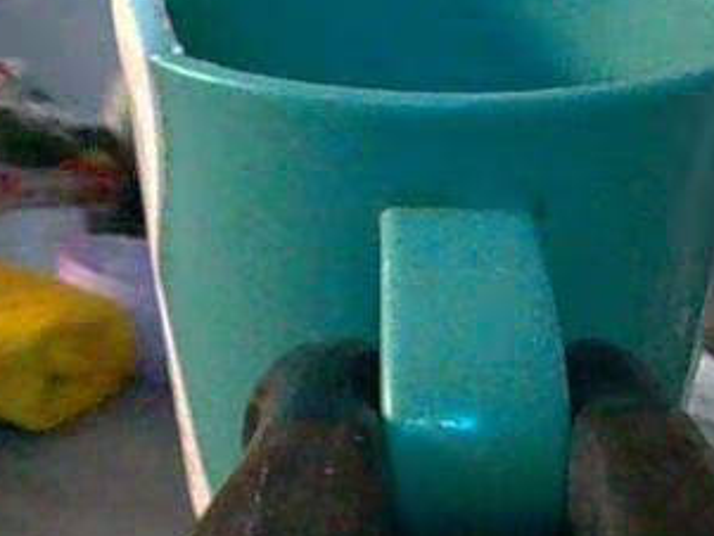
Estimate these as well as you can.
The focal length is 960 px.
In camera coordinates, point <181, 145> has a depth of 0.117 m.
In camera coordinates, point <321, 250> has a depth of 0.106 m.
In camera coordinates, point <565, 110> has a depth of 0.098 m.
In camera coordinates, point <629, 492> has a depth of 0.066 m.
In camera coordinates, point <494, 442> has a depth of 0.073 m.
